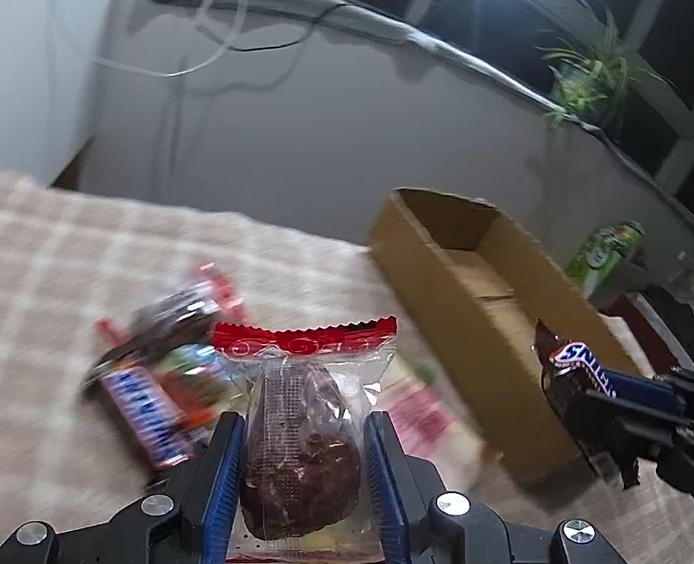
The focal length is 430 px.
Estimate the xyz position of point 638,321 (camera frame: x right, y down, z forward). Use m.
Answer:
(0.648, 0.072, 0.782)

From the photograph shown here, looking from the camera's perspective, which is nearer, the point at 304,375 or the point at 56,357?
the point at 304,375

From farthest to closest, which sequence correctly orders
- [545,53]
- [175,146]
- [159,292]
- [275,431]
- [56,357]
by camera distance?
[545,53]
[175,146]
[159,292]
[56,357]
[275,431]

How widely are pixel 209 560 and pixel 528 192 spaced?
0.90 m

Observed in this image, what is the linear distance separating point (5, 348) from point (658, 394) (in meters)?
0.31

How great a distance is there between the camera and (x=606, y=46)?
0.68m

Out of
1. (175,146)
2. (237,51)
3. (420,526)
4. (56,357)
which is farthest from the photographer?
(175,146)

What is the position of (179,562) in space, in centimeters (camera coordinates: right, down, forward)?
(-2.9, 4.9, 5.9)

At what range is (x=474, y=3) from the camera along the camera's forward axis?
630 millimetres

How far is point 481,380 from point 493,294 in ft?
0.52

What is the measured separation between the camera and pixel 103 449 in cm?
16.1

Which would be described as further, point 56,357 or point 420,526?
point 56,357

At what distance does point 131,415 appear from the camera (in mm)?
166

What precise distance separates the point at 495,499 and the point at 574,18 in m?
0.92

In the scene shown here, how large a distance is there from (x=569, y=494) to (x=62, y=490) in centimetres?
31.7

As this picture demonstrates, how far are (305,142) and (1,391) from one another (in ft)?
2.05

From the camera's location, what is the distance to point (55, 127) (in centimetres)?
43.5

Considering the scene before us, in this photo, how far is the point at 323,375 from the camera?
0.355 ft

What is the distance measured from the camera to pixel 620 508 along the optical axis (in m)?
0.26

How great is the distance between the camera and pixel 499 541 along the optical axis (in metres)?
0.06

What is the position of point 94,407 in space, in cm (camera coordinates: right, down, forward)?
(-12.2, 6.0, 17.4)

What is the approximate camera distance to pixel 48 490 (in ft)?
0.44

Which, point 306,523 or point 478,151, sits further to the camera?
point 478,151
